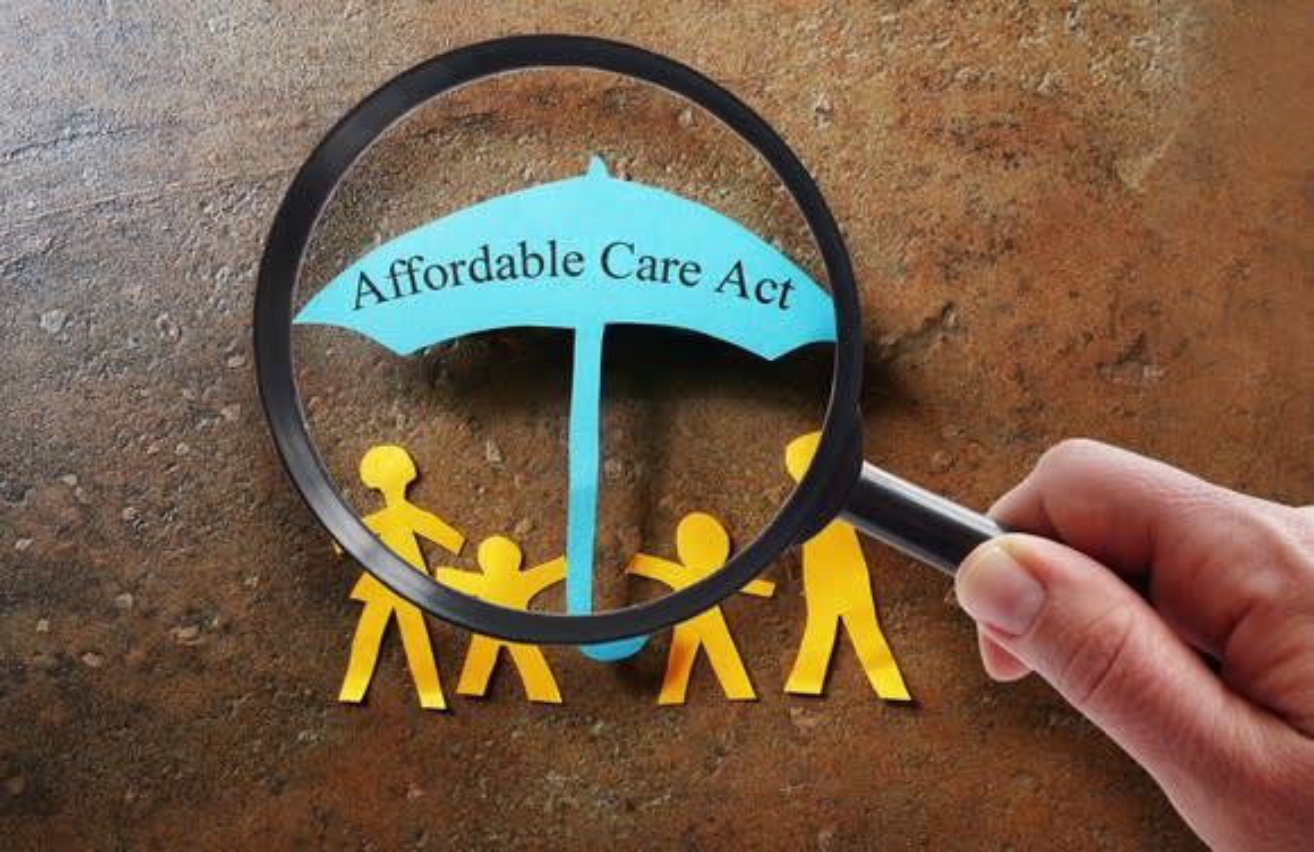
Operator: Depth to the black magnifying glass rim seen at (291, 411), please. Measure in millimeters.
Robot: About 326 mm.
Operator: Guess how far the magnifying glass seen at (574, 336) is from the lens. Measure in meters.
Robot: Depth: 0.380 m.
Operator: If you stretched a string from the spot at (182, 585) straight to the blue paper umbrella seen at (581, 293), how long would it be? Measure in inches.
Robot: It comes to 4.1 in.
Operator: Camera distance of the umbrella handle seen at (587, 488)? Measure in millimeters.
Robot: The umbrella handle seen at (587, 488) sits about 387 mm away.
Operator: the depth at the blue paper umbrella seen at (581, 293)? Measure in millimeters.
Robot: Maybe 377 mm.
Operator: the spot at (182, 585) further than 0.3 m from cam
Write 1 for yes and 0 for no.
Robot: 1
